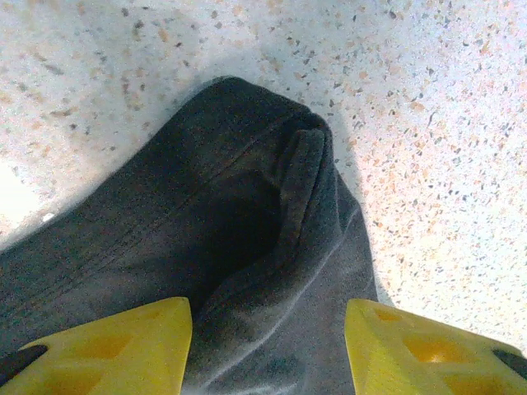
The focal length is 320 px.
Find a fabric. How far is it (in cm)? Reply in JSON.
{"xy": [233, 216], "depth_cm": 12.1}
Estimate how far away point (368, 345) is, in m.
0.074
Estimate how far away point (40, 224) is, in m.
0.109
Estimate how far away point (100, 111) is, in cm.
10.1
